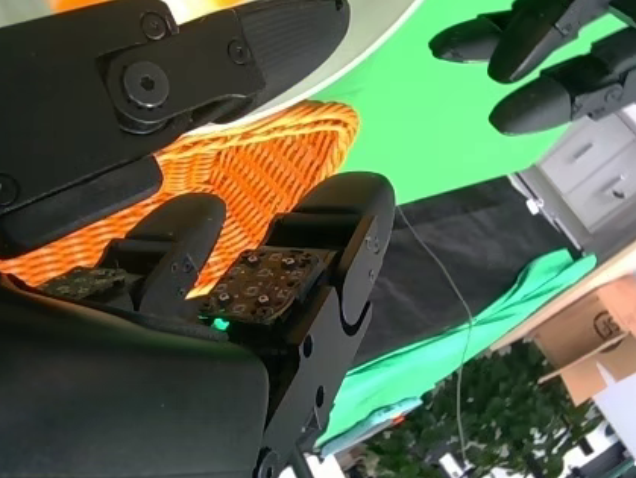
Who's closer to the camera, pixel [621, 372] or pixel [401, 157]? Answer in a sentence.
Answer: Between pixel [401, 157] and pixel [621, 372], the nearer to the camera turns out to be pixel [401, 157].
Pixel [545, 311] — depth? Roughly is fine. Answer in a sentence.
Answer: Pixel [545, 311] has a depth from the camera of 234 centimeters.
Find the distance between pixel [401, 157] and pixel [621, 372]. Roughly is fine. Answer in a sentence.
Answer: Pixel [401, 157] and pixel [621, 372] sit about 232 centimeters from each other.
Of pixel [583, 446] and pixel [618, 411], which has the smaller depth? Answer in a sentence.
Answer: Of pixel [583, 446] and pixel [618, 411], the camera is closer to pixel [618, 411].
